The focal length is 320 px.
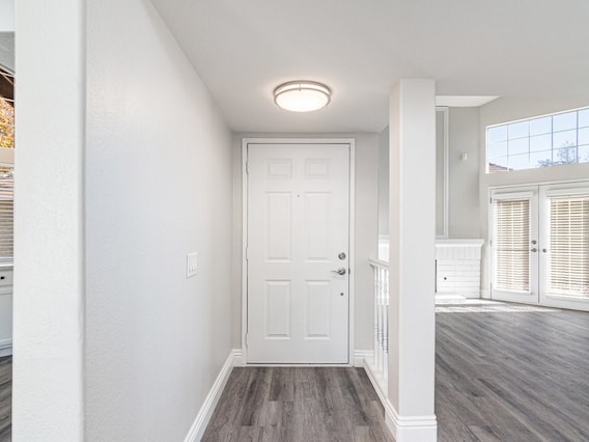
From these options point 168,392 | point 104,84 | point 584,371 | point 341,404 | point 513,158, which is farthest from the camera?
point 513,158

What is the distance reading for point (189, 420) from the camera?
181cm

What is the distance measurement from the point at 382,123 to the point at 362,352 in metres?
2.16

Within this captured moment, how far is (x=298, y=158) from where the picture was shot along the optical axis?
3.15 meters

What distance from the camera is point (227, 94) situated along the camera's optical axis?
7.40 ft

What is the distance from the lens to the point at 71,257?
875mm

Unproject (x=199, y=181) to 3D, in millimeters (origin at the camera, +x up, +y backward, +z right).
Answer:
(252, -2009, -599)

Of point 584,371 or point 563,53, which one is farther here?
point 584,371

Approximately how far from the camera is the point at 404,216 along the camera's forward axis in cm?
200

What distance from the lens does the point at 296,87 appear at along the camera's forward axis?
2055 mm

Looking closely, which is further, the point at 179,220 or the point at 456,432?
the point at 456,432

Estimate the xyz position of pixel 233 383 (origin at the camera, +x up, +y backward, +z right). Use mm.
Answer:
(-1407, -2770, -528)

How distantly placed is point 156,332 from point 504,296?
6.53m

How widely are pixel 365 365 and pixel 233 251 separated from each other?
166cm

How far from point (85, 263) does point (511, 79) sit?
2.48 metres

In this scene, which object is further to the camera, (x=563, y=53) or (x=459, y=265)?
(x=459, y=265)

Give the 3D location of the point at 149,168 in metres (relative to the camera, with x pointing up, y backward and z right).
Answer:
(0.22, -1.32, -0.60)

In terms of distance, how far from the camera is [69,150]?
878mm

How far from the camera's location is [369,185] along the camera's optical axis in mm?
3154

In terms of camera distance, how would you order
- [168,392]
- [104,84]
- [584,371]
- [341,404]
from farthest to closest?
1. [584,371]
2. [341,404]
3. [168,392]
4. [104,84]

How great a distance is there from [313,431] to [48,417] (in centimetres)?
170

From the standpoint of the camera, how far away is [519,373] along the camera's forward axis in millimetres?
3007

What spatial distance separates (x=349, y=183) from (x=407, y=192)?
1164 mm
